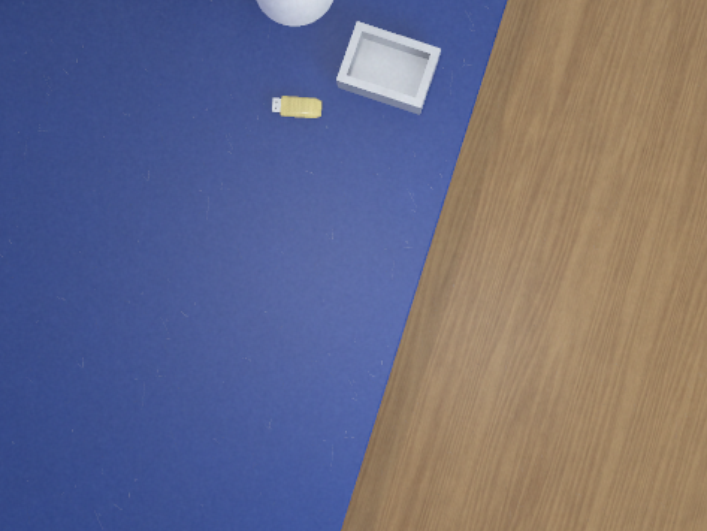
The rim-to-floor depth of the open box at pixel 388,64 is 2.1 cm.
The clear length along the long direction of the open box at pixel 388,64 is 7.1 cm.
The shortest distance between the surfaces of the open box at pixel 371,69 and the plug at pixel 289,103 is 2.2 cm.
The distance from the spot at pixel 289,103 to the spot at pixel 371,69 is 8.9 cm.
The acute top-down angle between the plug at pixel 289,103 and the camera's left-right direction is 4°.
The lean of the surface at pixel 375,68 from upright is 90°.
